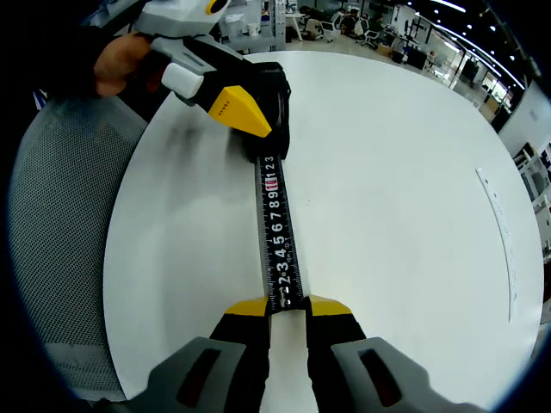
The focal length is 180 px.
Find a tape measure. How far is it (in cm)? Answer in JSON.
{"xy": [280, 260], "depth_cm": 12.6}
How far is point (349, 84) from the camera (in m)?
0.261
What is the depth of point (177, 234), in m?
0.148
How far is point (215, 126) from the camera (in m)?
0.209
